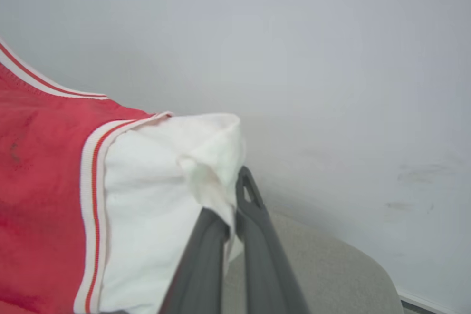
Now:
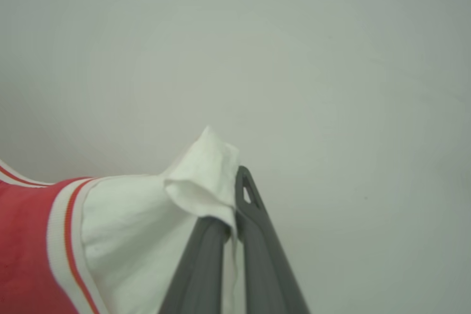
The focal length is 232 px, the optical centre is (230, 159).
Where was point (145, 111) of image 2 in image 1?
out of view
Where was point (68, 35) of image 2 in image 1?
out of view
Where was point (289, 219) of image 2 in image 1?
[385, 37]
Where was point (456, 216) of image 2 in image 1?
out of view
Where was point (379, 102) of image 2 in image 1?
out of view
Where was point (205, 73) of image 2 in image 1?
out of view
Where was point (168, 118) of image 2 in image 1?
out of view
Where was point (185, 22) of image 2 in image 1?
out of view
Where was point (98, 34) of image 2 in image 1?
out of view
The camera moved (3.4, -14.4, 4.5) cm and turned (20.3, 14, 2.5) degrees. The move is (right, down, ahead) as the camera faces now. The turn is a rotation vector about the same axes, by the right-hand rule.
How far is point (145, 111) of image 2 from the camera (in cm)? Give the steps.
In image 1: out of view, so can't triangulate
Estimated depth ≈ 31.9 cm
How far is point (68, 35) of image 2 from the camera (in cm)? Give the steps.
In image 1: out of view, so can't triangulate
Estimated depth ≈ 29.2 cm
